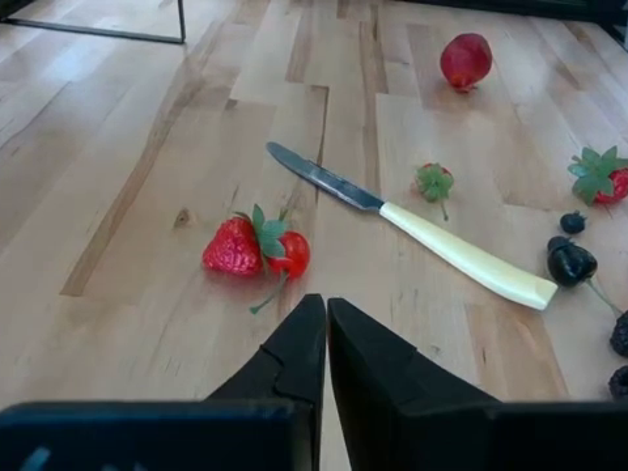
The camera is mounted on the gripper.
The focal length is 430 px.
<question>Relative to the TCP, is the knife at (517, 285) off to the right?</question>
<answer>Yes.</answer>
<question>If the hand keeps moving straight where it points, how far until the fingertips are level with the knife at (517, 285) in m?</question>
<answer>0.115</answer>
<question>Quick one: is the strawberry at (602, 187) leftward of the tool tip?</question>
<answer>No.</answer>
<question>How far does the TCP still need to travel forward to reach the level of the strawberry at (602, 187) in m?</question>
<answer>0.196</answer>
